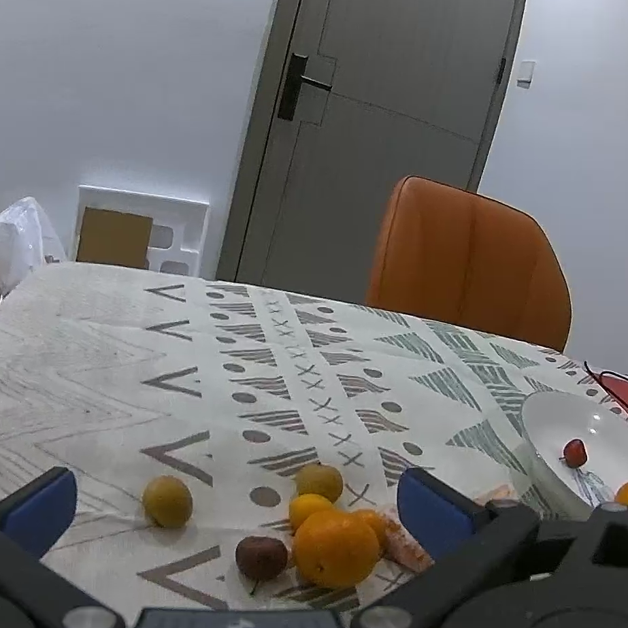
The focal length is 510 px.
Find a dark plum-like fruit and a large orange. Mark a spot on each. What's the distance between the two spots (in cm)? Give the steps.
Dark plum-like fruit: at (262, 556), depth ~ 23.4 cm
Large orange: at (337, 548), depth ~ 23.1 cm
Offset in the image plane ~ 3.7 cm
Depth offset = 23.4 - 23.1 = 0.3 cm
Total distance = sqrt(offset in the image plane**2 + depth offset**2) = sqrt(3.7**2 + 0.3**2) = 3.7 cm
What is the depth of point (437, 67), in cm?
151.0
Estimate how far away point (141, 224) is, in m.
1.69
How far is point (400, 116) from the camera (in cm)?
159.8
